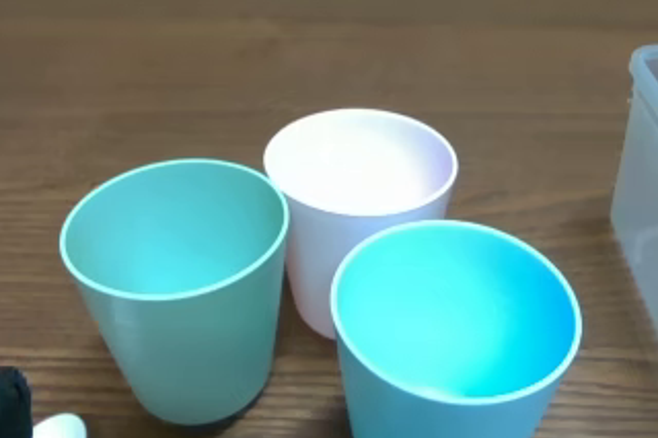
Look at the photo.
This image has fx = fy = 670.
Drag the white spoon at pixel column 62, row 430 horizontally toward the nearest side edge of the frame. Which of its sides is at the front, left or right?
left
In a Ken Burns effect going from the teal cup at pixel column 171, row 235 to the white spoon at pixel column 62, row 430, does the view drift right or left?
left
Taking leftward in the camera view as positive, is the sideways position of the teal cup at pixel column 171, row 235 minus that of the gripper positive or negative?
positive
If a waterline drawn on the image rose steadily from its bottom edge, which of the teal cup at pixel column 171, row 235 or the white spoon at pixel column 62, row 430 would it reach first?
the white spoon
